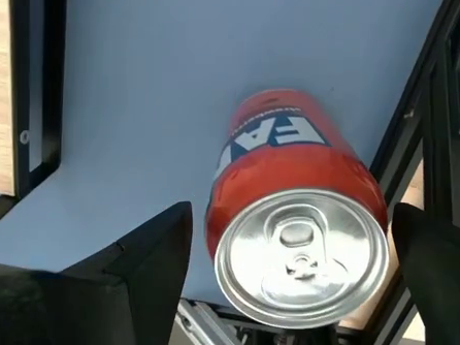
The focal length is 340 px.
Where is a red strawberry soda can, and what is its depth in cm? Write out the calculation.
Pixel: (296, 212)
Opposite edges: (207, 209), (386, 209)
Size in pixels = 386 - 207 = 179 px
Physical size ~ 5.5 cm
Distance from the camera = focal length * physical size / size in pixels = 340 * 5.5 / 179 = 10.4 cm
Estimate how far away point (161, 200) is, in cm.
22.5
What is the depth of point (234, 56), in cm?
19.0
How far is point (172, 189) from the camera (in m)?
0.222
